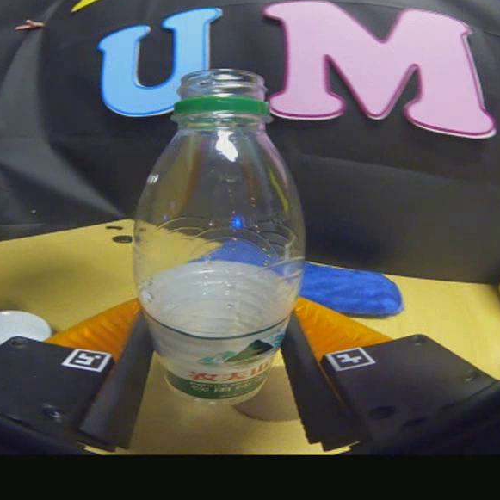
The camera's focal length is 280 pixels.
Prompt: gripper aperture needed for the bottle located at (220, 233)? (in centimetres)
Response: 6 centimetres.

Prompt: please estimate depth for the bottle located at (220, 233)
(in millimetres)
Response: 90 millimetres.

